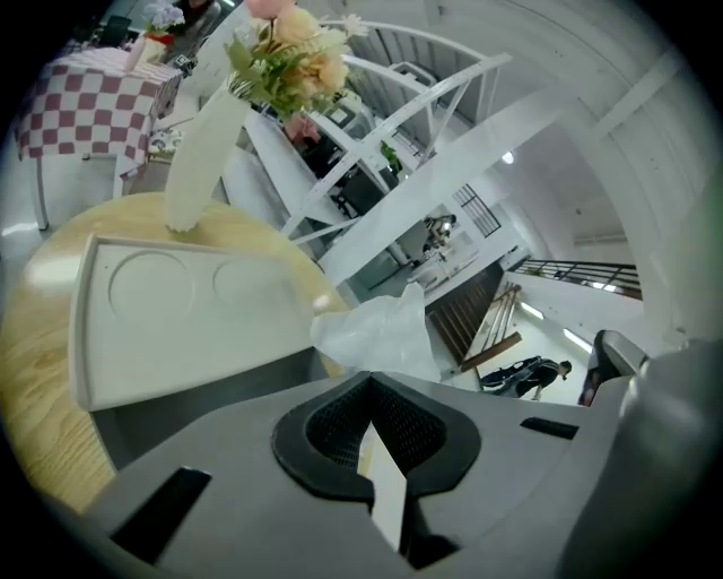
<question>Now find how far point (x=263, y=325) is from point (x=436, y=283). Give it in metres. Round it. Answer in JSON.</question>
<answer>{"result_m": 3.5}</answer>
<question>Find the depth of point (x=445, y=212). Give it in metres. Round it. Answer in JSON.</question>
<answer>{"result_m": 5.8}</answer>
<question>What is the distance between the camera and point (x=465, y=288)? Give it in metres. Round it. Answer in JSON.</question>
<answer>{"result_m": 2.7}</answer>
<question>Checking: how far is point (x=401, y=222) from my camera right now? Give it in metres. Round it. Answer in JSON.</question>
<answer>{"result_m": 1.1}</answer>
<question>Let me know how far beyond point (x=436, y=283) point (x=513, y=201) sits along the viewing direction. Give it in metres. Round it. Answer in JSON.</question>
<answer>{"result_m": 1.3}</answer>
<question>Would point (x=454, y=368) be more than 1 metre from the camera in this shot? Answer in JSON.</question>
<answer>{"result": true}</answer>
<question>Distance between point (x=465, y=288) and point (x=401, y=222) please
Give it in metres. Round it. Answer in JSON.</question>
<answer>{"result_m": 2.2}</answer>
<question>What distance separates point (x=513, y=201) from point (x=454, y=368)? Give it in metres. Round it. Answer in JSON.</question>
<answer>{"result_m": 6.1}</answer>
